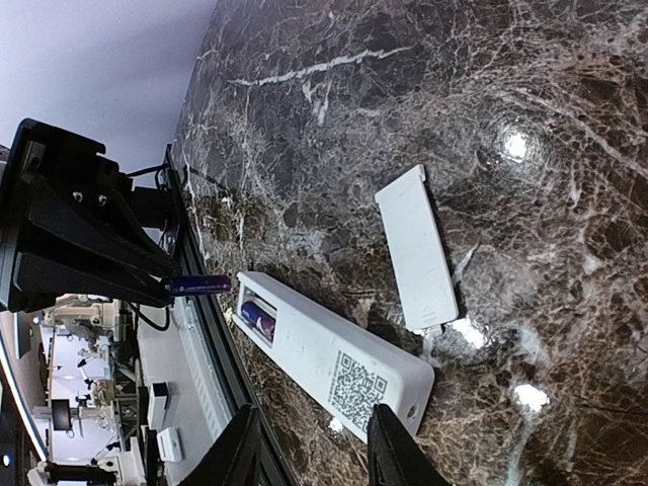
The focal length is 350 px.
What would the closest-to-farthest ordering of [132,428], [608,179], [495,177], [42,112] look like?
[608,179]
[495,177]
[42,112]
[132,428]

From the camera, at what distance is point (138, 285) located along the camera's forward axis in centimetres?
14.4

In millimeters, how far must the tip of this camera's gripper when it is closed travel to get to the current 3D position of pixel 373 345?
44

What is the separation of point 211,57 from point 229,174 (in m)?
0.27

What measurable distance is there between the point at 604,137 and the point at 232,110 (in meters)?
0.32

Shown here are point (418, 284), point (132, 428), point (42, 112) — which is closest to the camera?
point (418, 284)

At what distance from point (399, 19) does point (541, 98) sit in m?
0.09

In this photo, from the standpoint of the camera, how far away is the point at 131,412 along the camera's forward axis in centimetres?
269.7

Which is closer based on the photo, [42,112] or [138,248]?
[138,248]

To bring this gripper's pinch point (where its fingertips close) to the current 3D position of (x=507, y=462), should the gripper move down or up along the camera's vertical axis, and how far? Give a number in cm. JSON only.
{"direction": "down", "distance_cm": 2.1}

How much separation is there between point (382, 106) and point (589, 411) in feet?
0.48

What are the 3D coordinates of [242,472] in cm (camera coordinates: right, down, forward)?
(-1.7, 5.4, 6.9)

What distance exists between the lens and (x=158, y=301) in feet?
0.48

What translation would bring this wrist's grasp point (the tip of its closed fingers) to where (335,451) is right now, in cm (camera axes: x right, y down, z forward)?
(1.1, 5.7, 6.7)

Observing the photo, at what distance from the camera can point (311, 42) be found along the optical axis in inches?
8.38

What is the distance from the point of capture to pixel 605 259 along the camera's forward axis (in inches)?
2.88

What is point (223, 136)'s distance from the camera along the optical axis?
1.135ft

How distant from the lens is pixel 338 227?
17.5 centimetres

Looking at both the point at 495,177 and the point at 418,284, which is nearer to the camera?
the point at 495,177

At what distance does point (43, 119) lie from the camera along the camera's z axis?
502 mm

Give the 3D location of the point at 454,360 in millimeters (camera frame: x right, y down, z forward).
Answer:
(50, 42, 113)

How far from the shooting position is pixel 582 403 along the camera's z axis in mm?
72

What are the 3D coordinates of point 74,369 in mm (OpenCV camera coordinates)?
(-2327, 1211, 2664)

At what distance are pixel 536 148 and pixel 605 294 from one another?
0.05 metres

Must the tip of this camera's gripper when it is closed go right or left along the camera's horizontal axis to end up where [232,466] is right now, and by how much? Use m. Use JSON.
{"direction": "left", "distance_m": 0.018}

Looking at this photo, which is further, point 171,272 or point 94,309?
point 94,309

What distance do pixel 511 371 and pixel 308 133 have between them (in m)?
0.17
